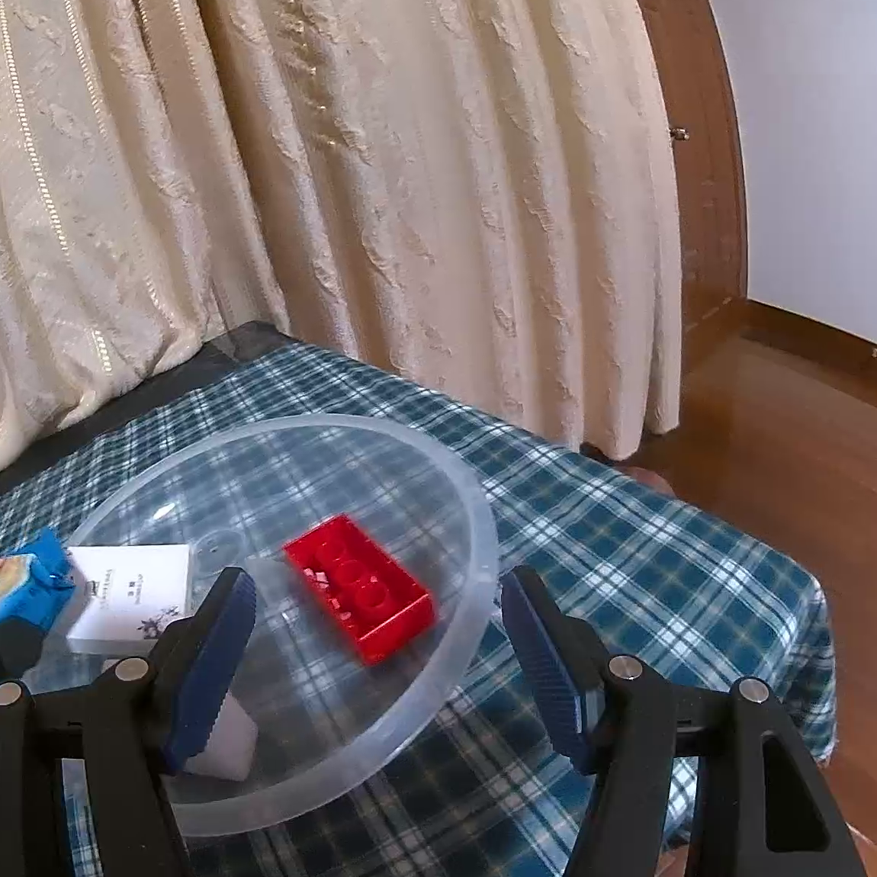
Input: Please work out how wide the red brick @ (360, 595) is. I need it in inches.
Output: Around 1.3 in
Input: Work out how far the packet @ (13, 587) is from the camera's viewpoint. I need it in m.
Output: Around 0.121 m
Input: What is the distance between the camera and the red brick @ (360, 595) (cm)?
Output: Around 16.8 cm
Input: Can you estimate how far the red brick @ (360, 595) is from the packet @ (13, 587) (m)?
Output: Around 0.128 m
